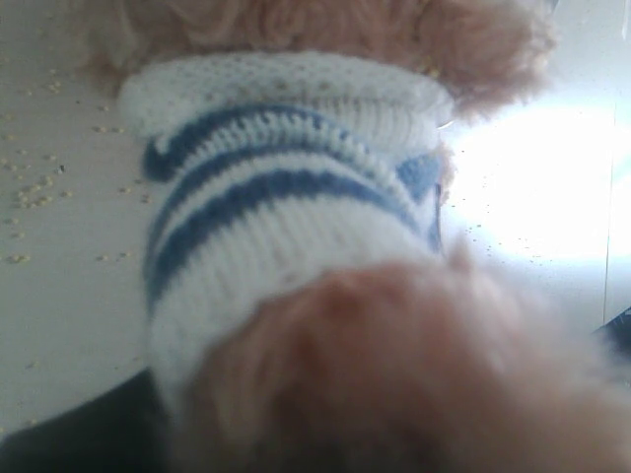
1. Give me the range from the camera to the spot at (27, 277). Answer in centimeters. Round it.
Approx. 18 centimeters.
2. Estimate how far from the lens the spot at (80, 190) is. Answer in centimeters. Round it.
Approx. 19 centimeters.
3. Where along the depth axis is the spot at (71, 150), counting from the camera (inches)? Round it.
Approx. 7 inches.
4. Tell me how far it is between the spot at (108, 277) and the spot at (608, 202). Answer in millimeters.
Approx. 825 millimeters.
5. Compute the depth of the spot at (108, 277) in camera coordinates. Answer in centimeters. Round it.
Approx. 20 centimeters.
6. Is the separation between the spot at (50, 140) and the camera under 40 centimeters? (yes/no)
Yes.
